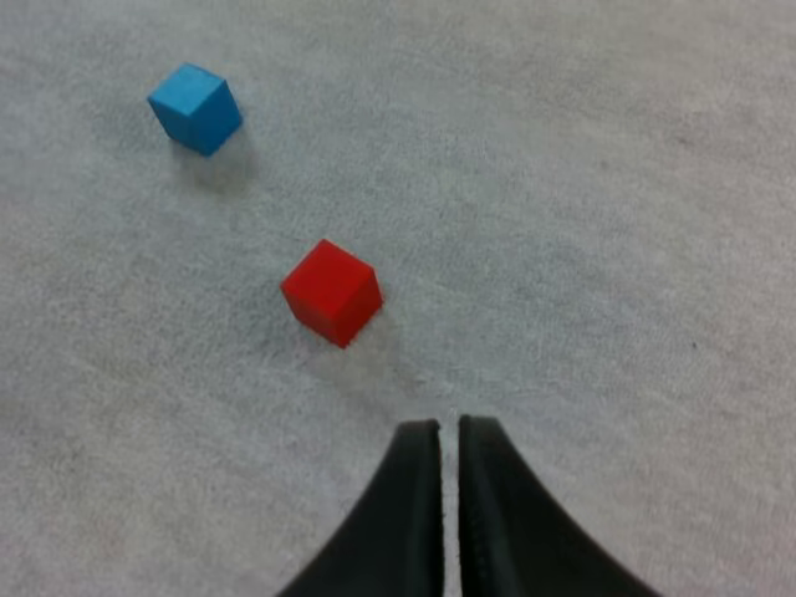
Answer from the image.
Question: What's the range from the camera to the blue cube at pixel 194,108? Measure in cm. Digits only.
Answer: 51.2

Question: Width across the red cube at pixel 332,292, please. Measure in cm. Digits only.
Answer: 5.3

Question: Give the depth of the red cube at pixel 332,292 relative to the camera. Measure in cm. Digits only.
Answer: 42.1

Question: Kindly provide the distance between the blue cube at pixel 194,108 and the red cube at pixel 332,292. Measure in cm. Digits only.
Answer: 18.6

